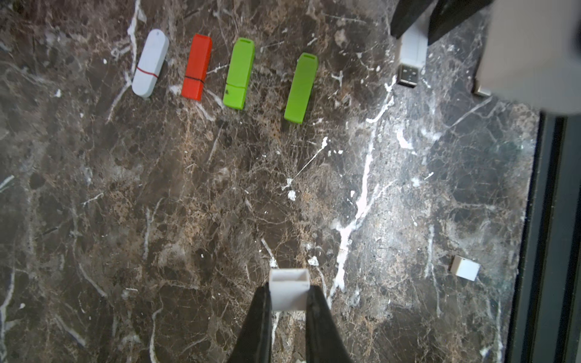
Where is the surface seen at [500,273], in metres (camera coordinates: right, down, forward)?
(0.202, 0.082, 0.192)

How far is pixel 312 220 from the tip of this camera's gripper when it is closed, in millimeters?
105

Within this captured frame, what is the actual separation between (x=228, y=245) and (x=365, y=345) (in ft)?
0.53

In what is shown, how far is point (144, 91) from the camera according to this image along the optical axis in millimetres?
193

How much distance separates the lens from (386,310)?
0.20 meters

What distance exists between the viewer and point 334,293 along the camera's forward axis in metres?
0.20

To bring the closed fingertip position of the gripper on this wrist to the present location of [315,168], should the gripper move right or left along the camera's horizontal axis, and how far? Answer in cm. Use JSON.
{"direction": "right", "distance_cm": 2.7}

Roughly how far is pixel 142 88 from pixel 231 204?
5.21 inches

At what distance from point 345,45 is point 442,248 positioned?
0.20m

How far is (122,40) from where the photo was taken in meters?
0.20

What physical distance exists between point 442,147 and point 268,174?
16.6 centimetres

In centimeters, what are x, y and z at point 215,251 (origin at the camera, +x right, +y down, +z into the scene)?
(-7.1, 6.5, 20.1)

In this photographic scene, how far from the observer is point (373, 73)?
0.627ft

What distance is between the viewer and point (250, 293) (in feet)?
0.66

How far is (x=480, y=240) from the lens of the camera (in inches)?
7.55

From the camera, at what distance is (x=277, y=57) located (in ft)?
0.64

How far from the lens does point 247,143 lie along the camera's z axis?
197 millimetres

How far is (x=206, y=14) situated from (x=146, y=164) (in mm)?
148

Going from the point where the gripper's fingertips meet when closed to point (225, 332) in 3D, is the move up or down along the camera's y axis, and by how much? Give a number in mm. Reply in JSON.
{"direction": "down", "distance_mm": 90}

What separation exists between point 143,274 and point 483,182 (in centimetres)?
33.9

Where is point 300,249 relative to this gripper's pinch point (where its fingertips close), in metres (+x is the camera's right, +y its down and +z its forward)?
(0.012, 0.011, 0.102)

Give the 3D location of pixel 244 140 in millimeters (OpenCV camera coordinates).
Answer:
(-42, -37, 197)
